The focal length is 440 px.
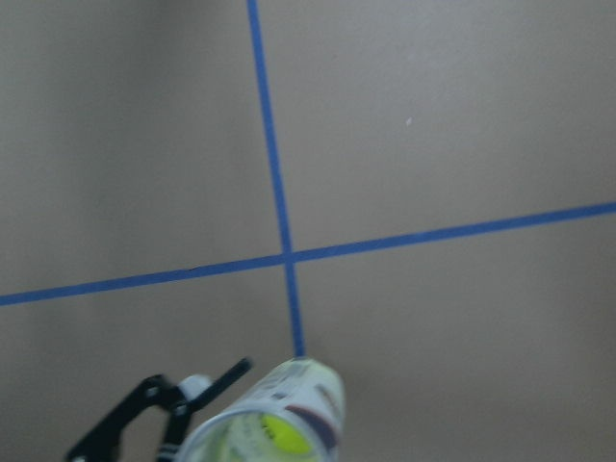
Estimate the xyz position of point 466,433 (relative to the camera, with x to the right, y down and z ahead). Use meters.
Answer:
(0.142, 0.183, 0.397)

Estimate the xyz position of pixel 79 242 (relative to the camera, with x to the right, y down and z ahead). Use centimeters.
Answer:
(-22.9, 1.3, 44.3)

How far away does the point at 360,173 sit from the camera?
0.425 meters

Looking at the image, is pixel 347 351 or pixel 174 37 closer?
pixel 347 351

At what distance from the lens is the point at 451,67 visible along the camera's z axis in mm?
426

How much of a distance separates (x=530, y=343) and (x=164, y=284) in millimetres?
345

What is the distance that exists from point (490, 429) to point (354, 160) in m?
0.274

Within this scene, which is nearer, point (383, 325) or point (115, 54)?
point (383, 325)

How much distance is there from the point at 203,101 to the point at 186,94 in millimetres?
20

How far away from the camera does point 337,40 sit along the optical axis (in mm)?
438

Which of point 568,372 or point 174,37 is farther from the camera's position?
point 174,37

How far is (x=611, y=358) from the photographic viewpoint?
0.392 m

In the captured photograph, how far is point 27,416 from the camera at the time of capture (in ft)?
1.426

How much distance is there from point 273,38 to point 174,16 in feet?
0.350

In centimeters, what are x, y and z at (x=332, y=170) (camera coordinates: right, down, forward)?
(2.3, -5.6, 42.7)

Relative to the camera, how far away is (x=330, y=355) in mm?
413

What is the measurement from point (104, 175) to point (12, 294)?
0.496 feet

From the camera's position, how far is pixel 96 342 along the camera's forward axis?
17.10 inches

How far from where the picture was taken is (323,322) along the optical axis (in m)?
0.416

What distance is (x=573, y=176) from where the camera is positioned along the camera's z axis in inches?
16.03

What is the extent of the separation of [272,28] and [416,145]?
18.5 centimetres
